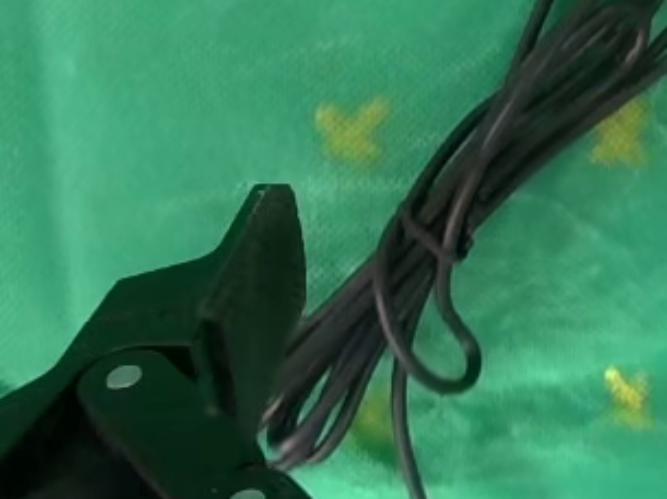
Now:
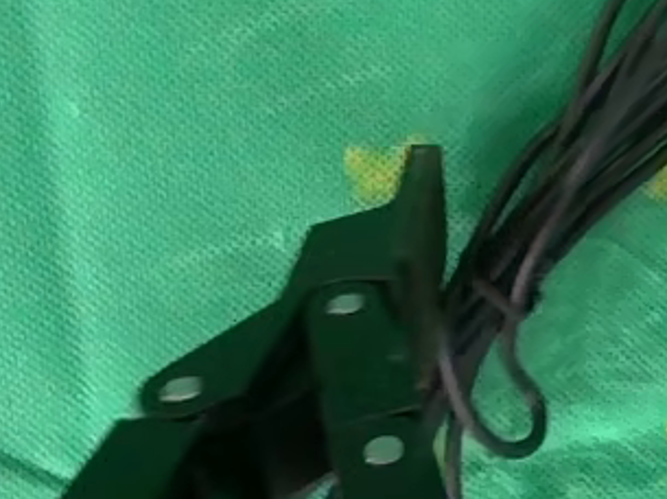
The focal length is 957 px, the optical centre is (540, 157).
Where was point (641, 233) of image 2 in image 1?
[582, 194]
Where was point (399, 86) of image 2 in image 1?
[365, 53]
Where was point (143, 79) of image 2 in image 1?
[133, 39]
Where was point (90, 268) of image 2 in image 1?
[79, 210]
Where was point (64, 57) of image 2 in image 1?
[61, 17]
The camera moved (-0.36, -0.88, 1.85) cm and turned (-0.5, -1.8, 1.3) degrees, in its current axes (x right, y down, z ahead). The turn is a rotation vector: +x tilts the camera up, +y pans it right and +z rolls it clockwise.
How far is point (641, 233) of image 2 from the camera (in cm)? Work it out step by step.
Same point in image 1: (582, 194)
Lens distortion: small
Without the rotation = (582, 194) rotated by (0.5, 1.8, -1.3) degrees = (613, 184)
Parallax in y = 184 - 233 = -49 px
Pixels from centre = 184 - 157 = 27 px
Depth = (focal length · move down - pixels from centre · move ahead) / parallax = (957 · (-0.88) - 27 · 1.85) / (-49) = (-842.16 - 49.95) / (-49) = -892.11 / (-49) = 18.2 cm
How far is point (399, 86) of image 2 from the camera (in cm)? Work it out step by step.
Same point in image 1: (365, 53)
Lens distortion: small
Without the rotation = (365, 53) rotated by (0.5, 1.8, -1.3) degrees = (393, 49)
Parallax in y = 49 - 86 = -37 px
Pixels from centre = 49 - 157 = -108 px
Depth = (focal length · move down - pixels from centre · move ahead) / parallax = (957 · (-0.88) - (-108) · 1.85) / (-37) = (-842.16 - (-199.8)) / (-37) = -642.36 / (-37) = 17.4 cm
